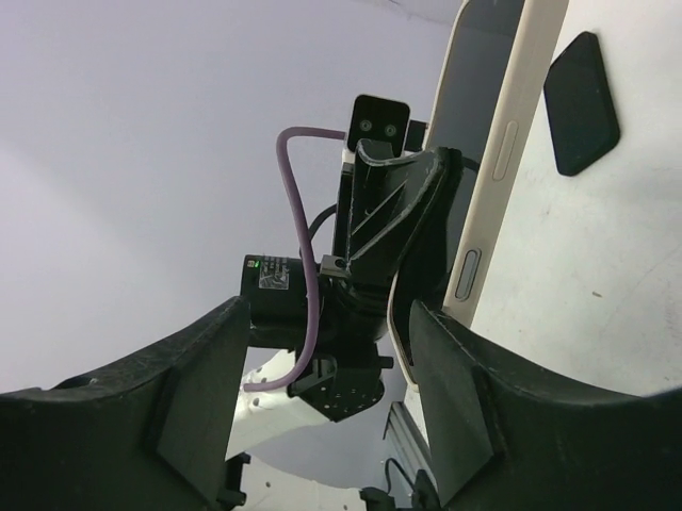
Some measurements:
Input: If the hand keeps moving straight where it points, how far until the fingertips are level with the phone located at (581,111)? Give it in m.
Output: 0.32
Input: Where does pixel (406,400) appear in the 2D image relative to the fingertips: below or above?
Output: below
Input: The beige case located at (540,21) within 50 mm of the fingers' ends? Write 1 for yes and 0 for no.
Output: 0
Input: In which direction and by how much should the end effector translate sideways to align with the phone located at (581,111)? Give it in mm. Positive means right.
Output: +259
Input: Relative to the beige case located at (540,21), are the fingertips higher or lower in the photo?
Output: lower
